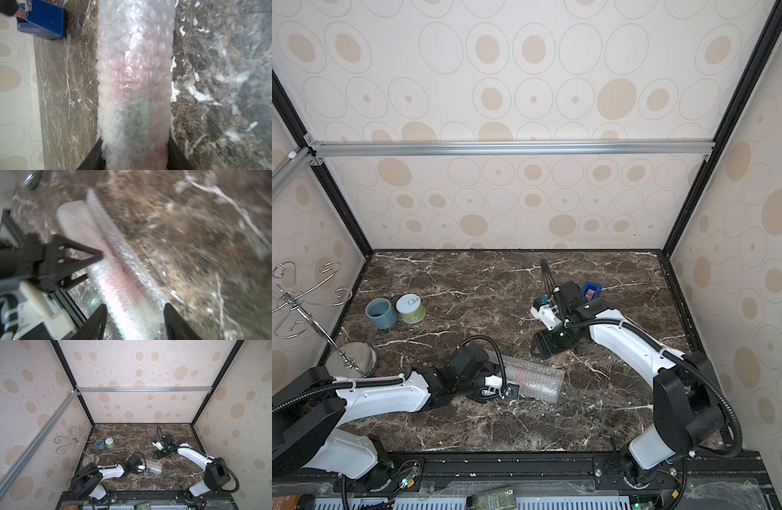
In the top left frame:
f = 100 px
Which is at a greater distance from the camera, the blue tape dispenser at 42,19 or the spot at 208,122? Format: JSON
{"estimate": "blue tape dispenser at 42,19"}

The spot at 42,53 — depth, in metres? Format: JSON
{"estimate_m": 0.365}

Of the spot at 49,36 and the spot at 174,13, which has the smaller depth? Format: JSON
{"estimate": "spot at 174,13"}

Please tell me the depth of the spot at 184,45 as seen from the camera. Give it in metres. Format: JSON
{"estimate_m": 0.094}

